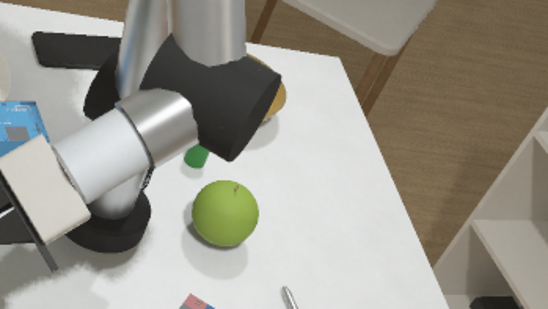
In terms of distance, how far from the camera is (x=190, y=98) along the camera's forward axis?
2.450 ft

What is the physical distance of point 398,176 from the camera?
275.0 cm

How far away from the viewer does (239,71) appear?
0.751 metres

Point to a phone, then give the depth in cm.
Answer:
(73,49), 130.1 cm

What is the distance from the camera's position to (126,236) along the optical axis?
1.041m

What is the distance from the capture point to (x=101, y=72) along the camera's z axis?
3.113 ft
